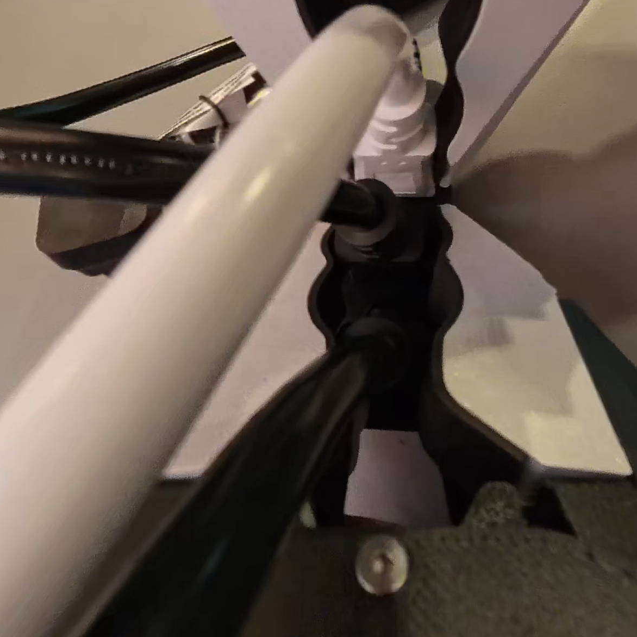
How far does point [588, 53] lie from the point of view of this shot, in cm?
=> 14.8 centimetres.
what is distance of point [606, 278] to the camera
[cm]
=> 14.0 centimetres.
Guess how far point [383, 479] is from the lens. [cm]
=> 15.7 centimetres.
Tell me how far into the scene point [593, 31] sits, measured from the camera. [cm]
=> 14.8 centimetres.
What is the depth value of point [404, 167], in cm?
=> 10.3 centimetres.
Give the depth of point [392, 413] relative to the camera. [cm]
=> 12.6 centimetres.
what is distance of point [331, 492] to the camera
[cm]
=> 12.9 centimetres.
